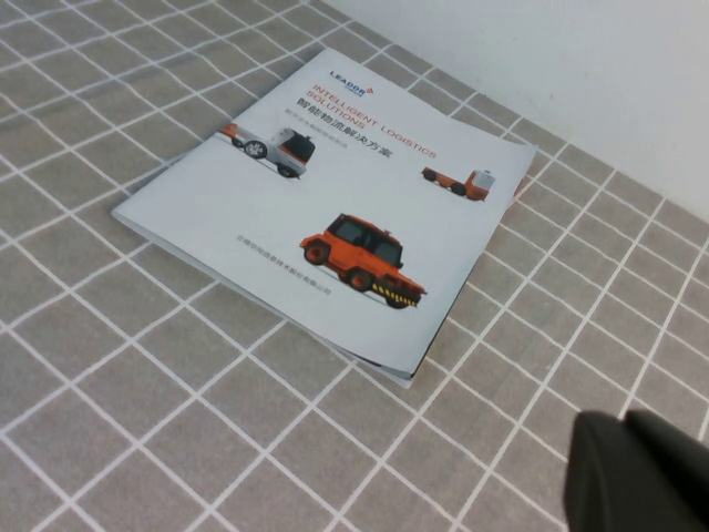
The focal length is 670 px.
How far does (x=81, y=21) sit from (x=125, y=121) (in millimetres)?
126

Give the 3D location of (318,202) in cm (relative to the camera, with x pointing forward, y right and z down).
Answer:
(48.1, -2.4, -5.6)

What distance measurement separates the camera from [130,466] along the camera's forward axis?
12.89 inches

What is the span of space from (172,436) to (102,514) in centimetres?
4.9

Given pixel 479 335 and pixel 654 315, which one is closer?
pixel 479 335

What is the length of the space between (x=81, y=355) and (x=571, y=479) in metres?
0.301

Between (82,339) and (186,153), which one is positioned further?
(186,153)

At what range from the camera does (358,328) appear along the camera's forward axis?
0.414m

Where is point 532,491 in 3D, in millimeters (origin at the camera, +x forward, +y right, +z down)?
(375, 100, 117)

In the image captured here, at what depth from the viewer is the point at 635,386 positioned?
44.7cm

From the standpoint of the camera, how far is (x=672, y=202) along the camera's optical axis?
0.604m

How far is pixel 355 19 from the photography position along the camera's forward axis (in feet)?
2.213

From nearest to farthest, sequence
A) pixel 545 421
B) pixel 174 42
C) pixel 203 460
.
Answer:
pixel 203 460, pixel 545 421, pixel 174 42

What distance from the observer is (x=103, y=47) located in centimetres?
53.4

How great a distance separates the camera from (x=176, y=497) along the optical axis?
0.324 m

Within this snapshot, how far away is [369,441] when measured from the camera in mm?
369

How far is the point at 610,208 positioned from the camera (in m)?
0.575

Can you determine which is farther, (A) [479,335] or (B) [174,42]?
(B) [174,42]

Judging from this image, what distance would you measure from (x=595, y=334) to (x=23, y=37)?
47.7 centimetres

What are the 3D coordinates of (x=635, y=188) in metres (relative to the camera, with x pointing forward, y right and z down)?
(0.603, 0.252, -0.082)

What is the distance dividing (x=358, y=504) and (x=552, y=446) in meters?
0.128

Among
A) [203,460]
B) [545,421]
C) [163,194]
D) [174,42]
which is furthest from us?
[174,42]

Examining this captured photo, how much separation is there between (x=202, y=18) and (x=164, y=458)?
415mm
